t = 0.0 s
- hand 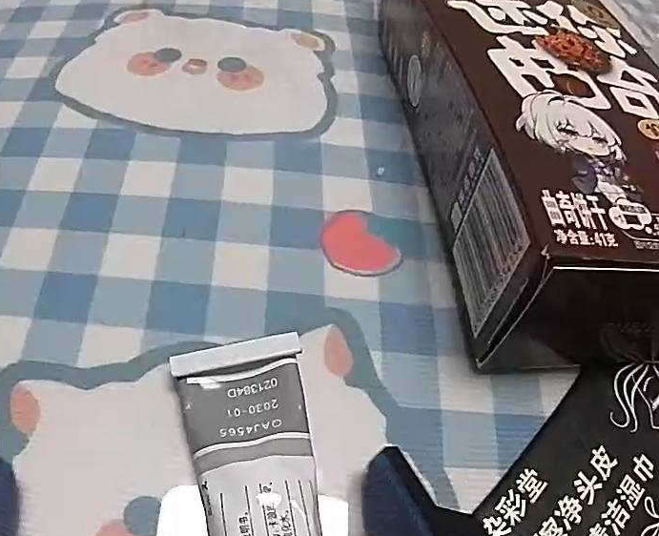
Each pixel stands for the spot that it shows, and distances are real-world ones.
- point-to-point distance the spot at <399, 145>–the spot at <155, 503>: 13.5 cm
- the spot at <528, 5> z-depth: 18.1 cm
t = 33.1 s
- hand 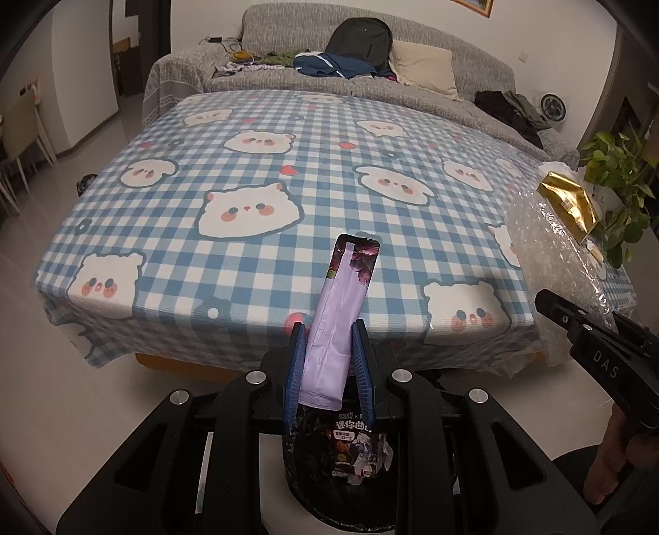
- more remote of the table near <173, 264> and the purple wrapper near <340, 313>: the table
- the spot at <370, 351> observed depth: 9.2 cm
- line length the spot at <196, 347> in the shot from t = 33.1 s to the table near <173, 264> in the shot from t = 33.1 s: 7.8 cm
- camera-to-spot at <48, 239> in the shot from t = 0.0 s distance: 14.9 cm
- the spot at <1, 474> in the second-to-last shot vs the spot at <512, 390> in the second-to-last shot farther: the spot at <512, 390> in the second-to-last shot
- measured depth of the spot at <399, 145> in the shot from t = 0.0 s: 19.3 cm
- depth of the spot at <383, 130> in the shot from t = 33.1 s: 41.0 cm
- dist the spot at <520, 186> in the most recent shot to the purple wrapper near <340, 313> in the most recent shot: 52.4 cm
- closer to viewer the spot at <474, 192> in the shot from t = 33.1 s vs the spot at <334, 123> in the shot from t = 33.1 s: the spot at <474, 192> in the shot from t = 33.1 s
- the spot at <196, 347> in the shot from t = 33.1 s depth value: 20.5 cm
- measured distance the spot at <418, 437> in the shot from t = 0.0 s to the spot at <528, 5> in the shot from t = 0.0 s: 14.6 cm
